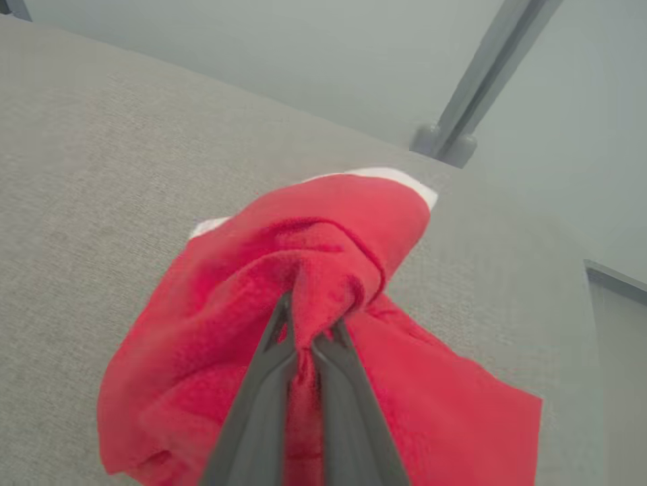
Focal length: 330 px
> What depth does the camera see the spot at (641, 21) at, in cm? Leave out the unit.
45.3
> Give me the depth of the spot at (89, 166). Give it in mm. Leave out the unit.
276
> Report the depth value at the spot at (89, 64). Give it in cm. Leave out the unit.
36.9
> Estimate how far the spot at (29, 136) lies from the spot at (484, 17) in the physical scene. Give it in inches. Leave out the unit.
23.1
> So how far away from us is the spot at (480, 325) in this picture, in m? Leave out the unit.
0.281
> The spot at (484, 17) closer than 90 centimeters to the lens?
Yes
